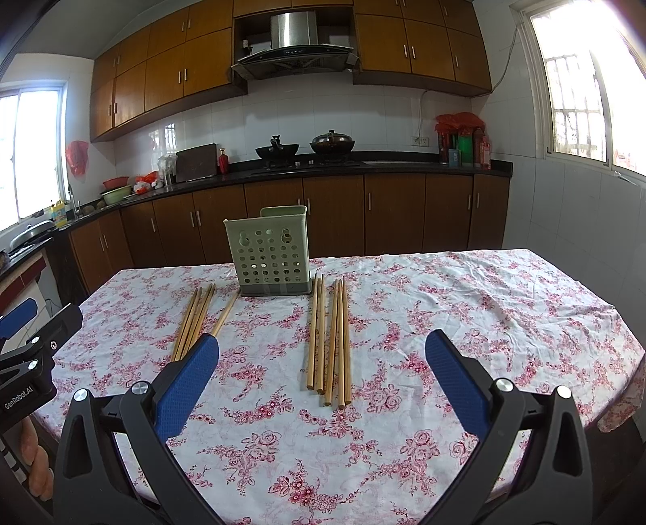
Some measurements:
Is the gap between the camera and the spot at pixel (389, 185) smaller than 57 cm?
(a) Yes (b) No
b
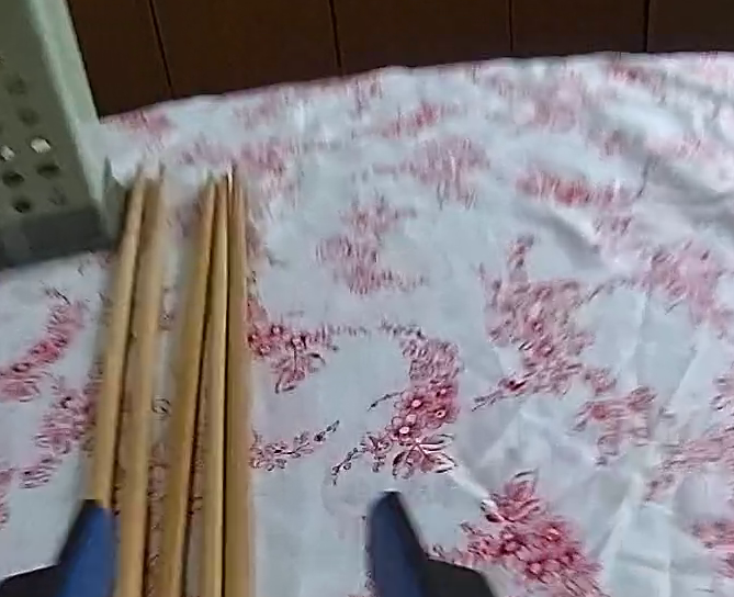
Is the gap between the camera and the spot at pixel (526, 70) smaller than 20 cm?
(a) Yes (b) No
b
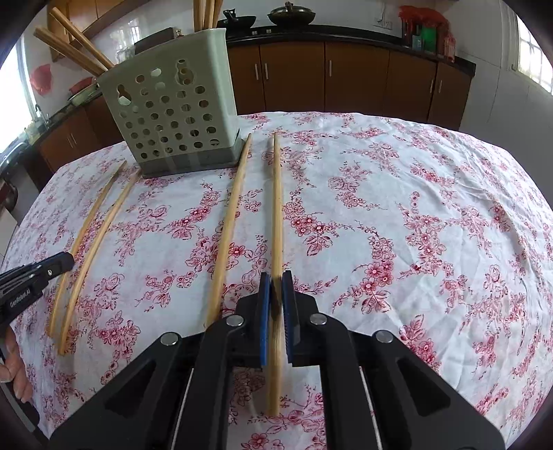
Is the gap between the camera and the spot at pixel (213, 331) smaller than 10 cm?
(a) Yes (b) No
a
